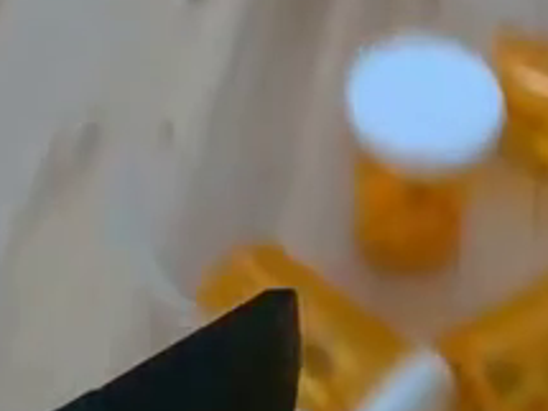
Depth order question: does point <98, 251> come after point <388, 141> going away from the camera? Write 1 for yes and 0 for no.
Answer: 1
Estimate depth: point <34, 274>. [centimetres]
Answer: 29.5 centimeters
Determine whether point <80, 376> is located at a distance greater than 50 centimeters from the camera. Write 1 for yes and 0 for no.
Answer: 0
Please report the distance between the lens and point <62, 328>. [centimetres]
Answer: 28.2 centimeters
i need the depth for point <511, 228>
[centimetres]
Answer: 29.2 centimeters
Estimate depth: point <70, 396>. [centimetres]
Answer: 26.9 centimeters
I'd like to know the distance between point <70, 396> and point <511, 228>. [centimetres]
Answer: 15.6 centimeters
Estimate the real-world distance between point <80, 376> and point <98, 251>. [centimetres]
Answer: 4.5 centimeters
